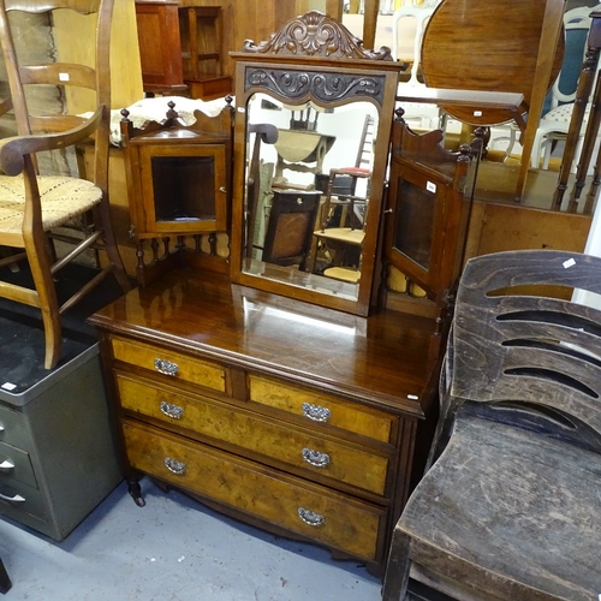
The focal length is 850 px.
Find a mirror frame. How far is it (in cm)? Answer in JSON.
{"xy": [321, 83], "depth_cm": 256.5}
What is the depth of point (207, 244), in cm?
310.1
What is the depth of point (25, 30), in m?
3.253
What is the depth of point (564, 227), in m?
2.597
